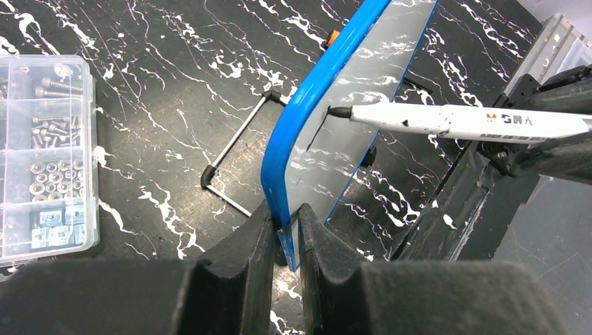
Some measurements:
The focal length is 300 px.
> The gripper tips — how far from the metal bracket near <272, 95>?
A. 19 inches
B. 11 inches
B
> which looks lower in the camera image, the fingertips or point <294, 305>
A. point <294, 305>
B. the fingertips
A
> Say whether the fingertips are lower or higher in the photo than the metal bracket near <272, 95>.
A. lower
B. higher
A
